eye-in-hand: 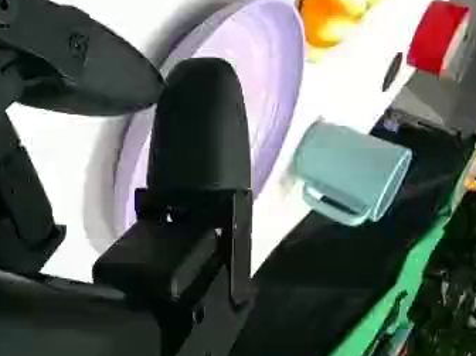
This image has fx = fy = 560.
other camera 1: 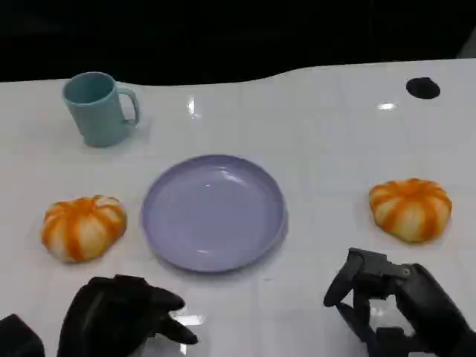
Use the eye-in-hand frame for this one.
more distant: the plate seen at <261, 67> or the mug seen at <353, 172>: the mug
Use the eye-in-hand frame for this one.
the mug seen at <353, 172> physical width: 110 millimetres
